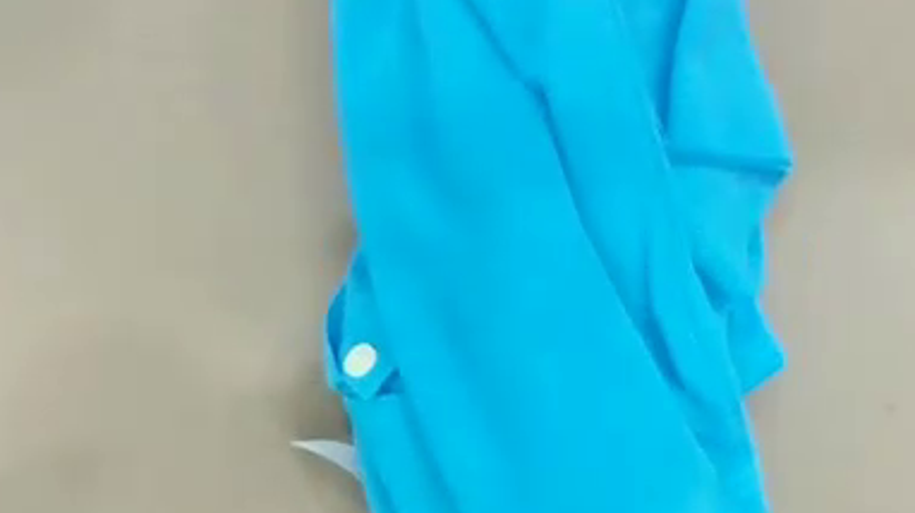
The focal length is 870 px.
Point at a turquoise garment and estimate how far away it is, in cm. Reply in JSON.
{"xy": [568, 159], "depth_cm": 26.4}
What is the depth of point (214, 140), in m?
0.297
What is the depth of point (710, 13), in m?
0.262
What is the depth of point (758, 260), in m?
0.296
